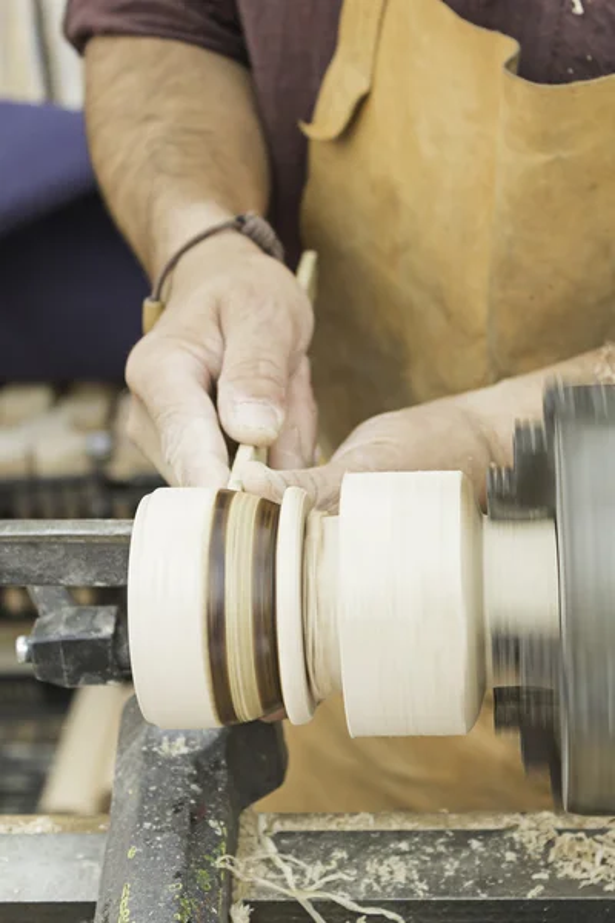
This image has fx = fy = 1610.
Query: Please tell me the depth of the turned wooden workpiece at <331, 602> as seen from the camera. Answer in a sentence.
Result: I'd estimate 664 mm.
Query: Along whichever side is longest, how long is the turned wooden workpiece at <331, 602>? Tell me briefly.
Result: About 175 mm.
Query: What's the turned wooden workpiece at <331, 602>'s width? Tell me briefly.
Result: Probably around 106 mm.
